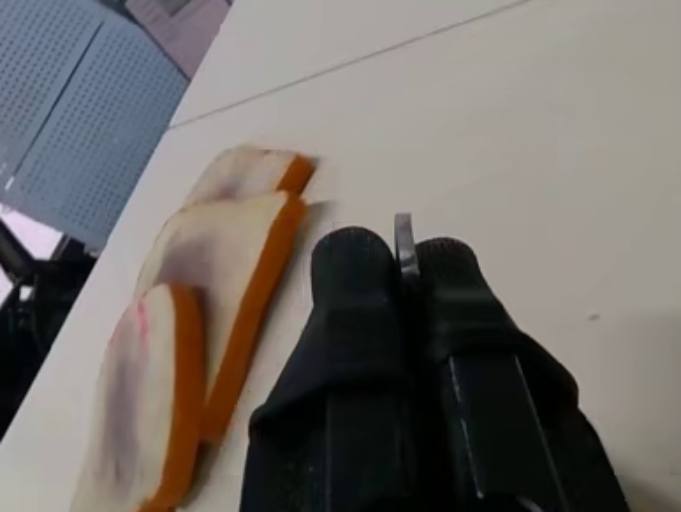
Distance of point (x=224, y=106) relative to point (x=405, y=240) in metres? Answer in JSON.
=> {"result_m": 0.475}
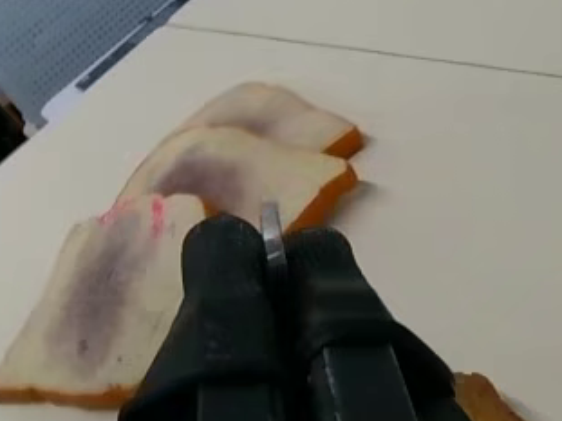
Distance of point (x=136, y=244) relative to point (x=268, y=327) in metres? Answer in JSON.
=> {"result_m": 0.271}
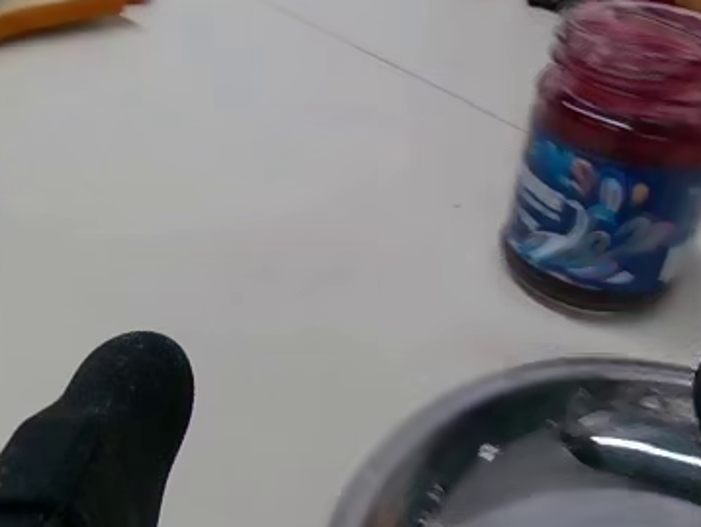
Distance of point (x=539, y=220) relative to point (x=664, y=202) in metres? Answer in JSON.
=> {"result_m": 0.037}
